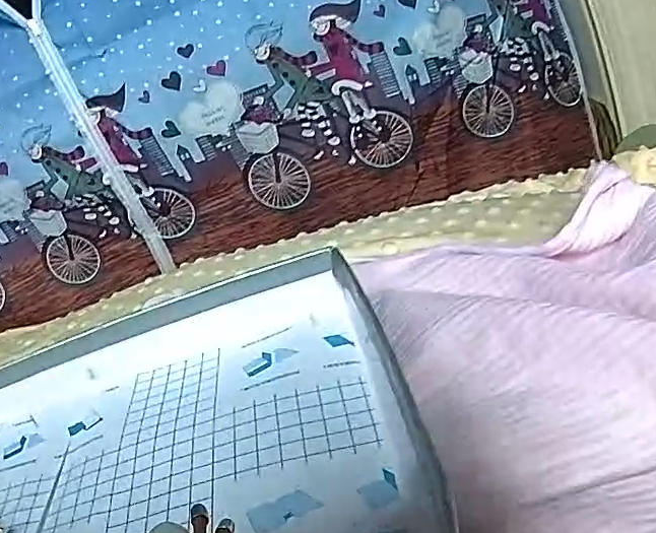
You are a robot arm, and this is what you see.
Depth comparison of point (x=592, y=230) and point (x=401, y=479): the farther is point (x=592, y=230).
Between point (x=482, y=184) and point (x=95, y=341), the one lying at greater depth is point (x=482, y=184).
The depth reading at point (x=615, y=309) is 22.2 cm.
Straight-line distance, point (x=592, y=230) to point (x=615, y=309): 6.1 cm.
